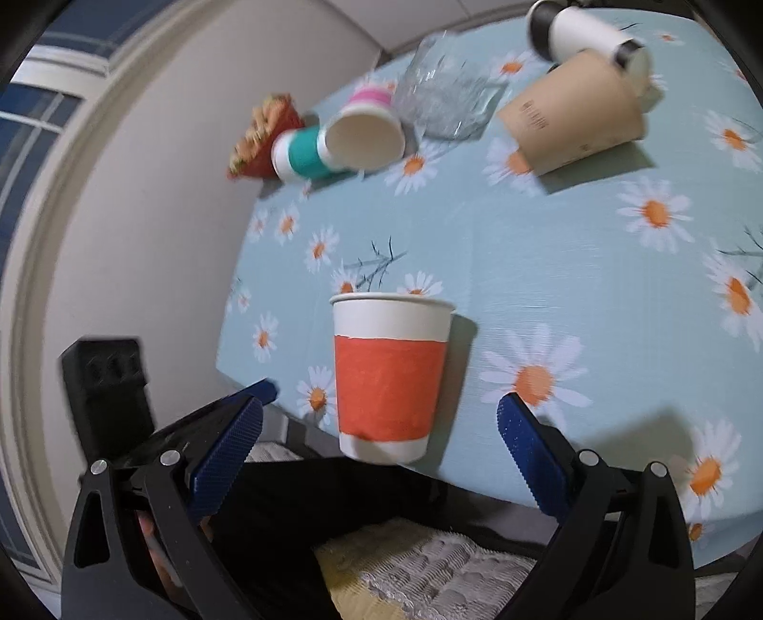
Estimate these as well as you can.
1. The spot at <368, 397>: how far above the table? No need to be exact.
~6cm
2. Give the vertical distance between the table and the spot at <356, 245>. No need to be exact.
~0cm
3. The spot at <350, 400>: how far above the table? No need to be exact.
~6cm
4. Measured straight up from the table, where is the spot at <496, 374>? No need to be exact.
~0cm
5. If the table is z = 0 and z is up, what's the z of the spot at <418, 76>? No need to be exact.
~6cm
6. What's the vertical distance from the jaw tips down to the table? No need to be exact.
~7cm
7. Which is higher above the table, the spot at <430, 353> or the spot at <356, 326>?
The spot at <356, 326>
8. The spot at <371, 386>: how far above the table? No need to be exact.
~6cm
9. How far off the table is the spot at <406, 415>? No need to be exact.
~4cm
